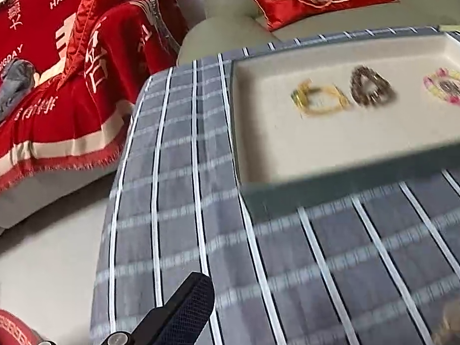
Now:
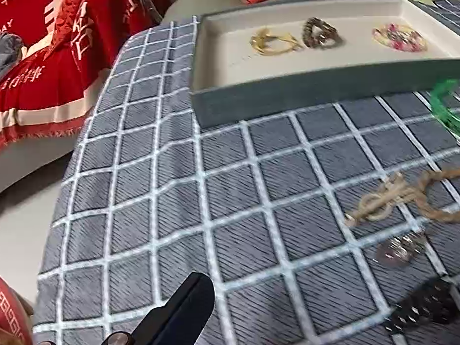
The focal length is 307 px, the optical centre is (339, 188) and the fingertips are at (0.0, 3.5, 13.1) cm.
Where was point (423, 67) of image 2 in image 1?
out of view
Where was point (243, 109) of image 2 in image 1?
[301, 200]
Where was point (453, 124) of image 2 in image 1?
out of view
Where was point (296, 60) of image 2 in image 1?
[350, 128]
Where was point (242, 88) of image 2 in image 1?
[302, 182]
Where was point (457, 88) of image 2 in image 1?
out of view
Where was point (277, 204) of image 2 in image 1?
[359, 324]
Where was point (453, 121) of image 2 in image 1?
out of view
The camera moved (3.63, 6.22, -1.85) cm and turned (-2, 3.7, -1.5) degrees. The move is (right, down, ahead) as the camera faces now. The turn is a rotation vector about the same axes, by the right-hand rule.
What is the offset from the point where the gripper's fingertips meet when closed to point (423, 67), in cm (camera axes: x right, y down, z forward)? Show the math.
Match in image 1: out of view, so can't triangulate
Estimated depth ~ 24.8 cm
Right of the camera ~ 7.4 cm
Down from the camera ~ -10.6 cm
Offset = (right, down, depth) - fingertips = (7.4, -10.6, 24.8) - (0.0, 3.5, 13.1) = (7.4, -14.1, 11.7) cm
Between the fingers? no
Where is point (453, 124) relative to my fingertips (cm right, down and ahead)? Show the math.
Match in image 1: out of view, so can't triangulate
Estimated depth ~ 23.0 cm
Right of the camera ~ 9.2 cm
Down from the camera ~ -5.1 cm
Offset = (right, down, depth) - fingertips = (9.2, -5.1, 23.0) - (0.0, 3.5, 13.1) = (9.2, -8.6, 9.9) cm
Between the fingers? no
